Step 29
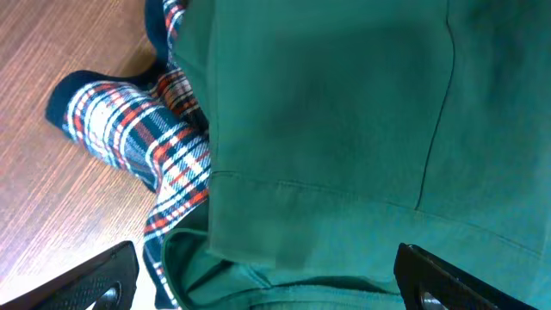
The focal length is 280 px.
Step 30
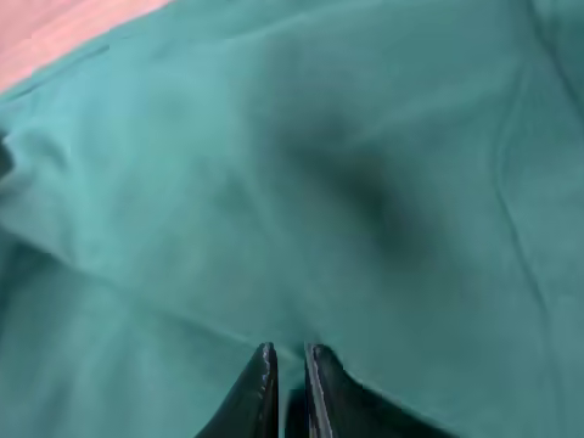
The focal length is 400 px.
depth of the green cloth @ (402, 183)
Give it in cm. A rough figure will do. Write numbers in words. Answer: Thirteen centimetres.
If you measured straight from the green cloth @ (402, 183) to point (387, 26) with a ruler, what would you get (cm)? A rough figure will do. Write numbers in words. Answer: Six centimetres.
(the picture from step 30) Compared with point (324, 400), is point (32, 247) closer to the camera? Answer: No.
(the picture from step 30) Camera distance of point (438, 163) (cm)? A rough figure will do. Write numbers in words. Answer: Thirteen centimetres.
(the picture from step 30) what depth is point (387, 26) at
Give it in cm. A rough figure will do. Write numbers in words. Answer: Fourteen centimetres.
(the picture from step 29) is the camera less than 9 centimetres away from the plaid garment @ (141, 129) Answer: No.
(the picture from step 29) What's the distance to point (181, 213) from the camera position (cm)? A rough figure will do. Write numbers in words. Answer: Nineteen centimetres.
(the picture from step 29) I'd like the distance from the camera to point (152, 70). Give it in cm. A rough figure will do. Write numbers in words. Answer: Twenty-six centimetres.
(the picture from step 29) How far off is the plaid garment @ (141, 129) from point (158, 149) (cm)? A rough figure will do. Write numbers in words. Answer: Two centimetres.
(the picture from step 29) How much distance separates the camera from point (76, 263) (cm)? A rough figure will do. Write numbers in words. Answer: Twenty-six centimetres.
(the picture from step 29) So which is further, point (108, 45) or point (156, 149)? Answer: Point (108, 45).
